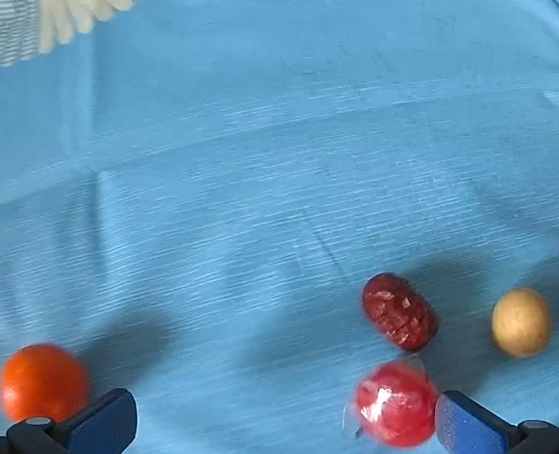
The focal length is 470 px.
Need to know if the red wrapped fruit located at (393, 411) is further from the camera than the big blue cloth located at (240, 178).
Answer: No
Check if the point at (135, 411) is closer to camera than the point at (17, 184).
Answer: Yes
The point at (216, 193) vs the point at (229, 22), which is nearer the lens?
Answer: The point at (216, 193)
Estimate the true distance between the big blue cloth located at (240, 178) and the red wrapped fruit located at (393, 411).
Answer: 120 millimetres
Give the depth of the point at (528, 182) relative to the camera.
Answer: 205 millimetres
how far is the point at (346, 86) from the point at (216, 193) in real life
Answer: 89 millimetres
